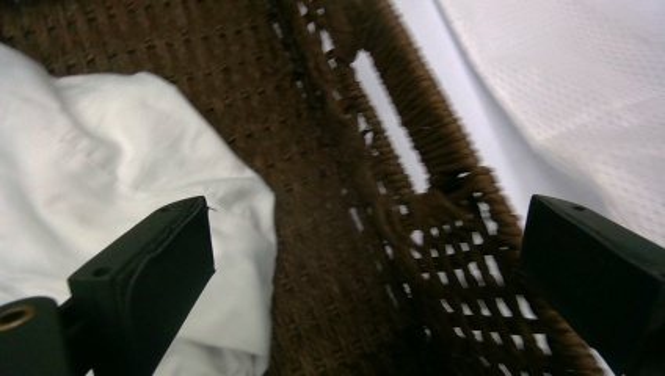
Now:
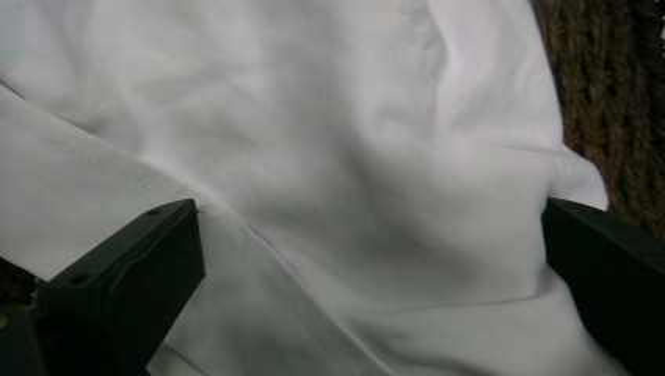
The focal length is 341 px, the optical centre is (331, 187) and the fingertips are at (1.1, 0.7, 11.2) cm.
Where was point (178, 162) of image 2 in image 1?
out of view
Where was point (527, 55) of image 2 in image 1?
[189, 127]
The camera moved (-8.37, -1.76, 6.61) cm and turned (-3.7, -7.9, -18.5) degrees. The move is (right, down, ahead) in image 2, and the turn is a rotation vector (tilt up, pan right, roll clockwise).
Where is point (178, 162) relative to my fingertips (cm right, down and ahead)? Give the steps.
Same point in image 1: out of view, so can't triangulate
Depth ≈ 10.9 cm
Right of the camera = (x − centre x) × depth / focal length = (178 − 331) × 10.9 / 341 = -4.9 cm
Down from the camera = (y − centre y) × depth / focal length = (162 − 187) × 10.9 / 341 = -0.8 cm
From the fingertips = (right, down, depth) − fingertips = (-4.9, -0.8, 10.9) − (1.1, 0.7, 11.2) = (-6.0, -1.5, -0.3) cm
Between the fingers? no
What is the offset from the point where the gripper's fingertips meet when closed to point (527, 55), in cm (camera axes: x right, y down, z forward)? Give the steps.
Same point in image 1: (189, 127)
Lens distortion: small
With the camera's turn undone = (189, 127) rotated by (3.7, 7.9, 18.5) degrees = (268, 74)
Shift in x = 268 − 527 = -259 px
Pixels from centre = 268 − 331 = -63 px
Depth = (focal length × move right − pixels from centre × move ahead) / shift = (341 × (-8.37) − (-63) × 6.61) / (-259) = (-2854.17 − (-416.43)) / (-259) = -2437.74 / (-259) = 9.4 cm
Right of the camera = (x − centre x) × depth / focal length = (527 − 331) × 9.4 / 341 = 5.4 cm
Down from the camera = (y − centre y) × depth / focal length = (55 − 187) × 9.4 / 341 = -3.6 cm
From the fingertips = (right, down, depth) − fingertips = (5.4, -3.6, 9.4) − (1.1, 0.7, 11.2) = (4.3, -4.3, -1.8) cm
Between the fingers? no
